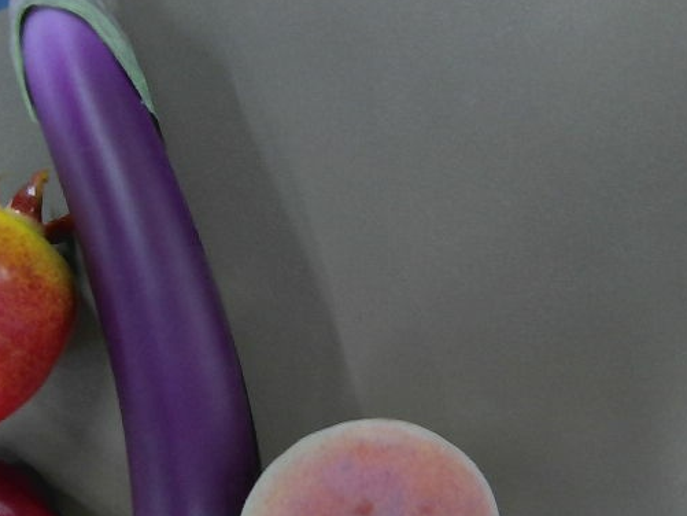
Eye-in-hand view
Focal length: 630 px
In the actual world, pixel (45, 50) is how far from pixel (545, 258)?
around 179 millimeters

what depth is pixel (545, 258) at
around 209 millimeters

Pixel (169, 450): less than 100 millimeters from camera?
no

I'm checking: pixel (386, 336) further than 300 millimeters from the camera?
no

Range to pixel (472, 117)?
around 214 millimeters

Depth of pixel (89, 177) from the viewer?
around 205 millimeters

